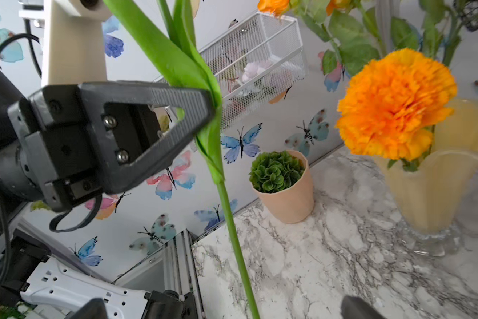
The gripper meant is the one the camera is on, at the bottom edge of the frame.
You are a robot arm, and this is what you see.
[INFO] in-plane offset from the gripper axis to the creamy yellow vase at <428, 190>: Right 26.8 centimeters, down 6.9 centimeters.
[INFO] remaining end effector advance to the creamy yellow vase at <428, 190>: 21.1 centimeters.
